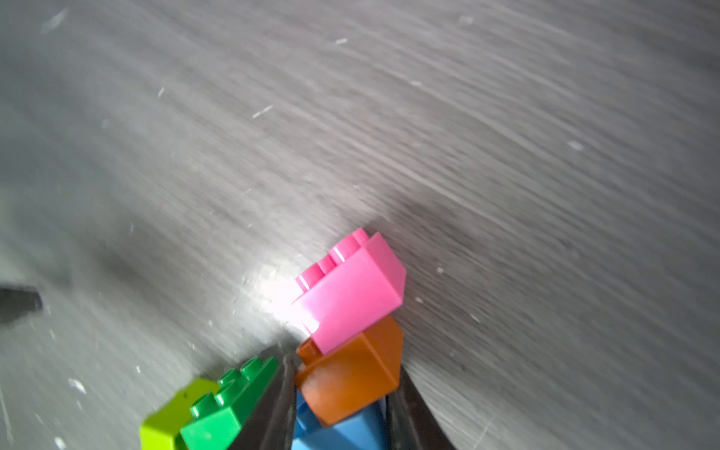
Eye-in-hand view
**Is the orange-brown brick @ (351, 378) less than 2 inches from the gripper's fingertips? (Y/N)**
Y

